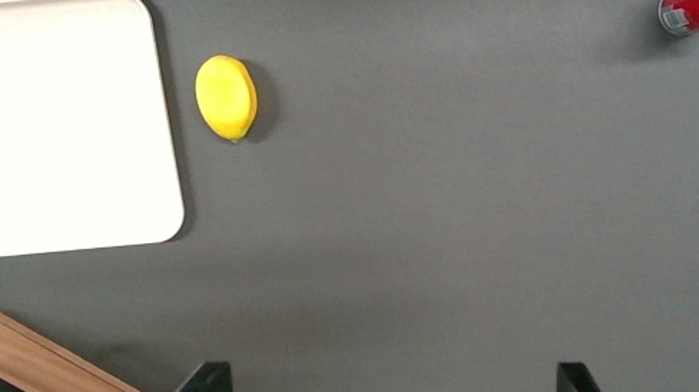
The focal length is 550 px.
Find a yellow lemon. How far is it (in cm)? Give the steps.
Position in the image: (224, 86)
Edges: (210, 59), (244, 135)
Apparent span = √((244 - 210)² + (135 - 59)²) = 83 px
Physical span ≈ 8.2 cm
Distance from the camera = focal length × physical span / apparent span = 550 × 8.2 / 83 = 54.3 cm
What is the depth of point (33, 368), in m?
0.59
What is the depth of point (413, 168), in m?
0.60
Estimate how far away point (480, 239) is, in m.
0.62
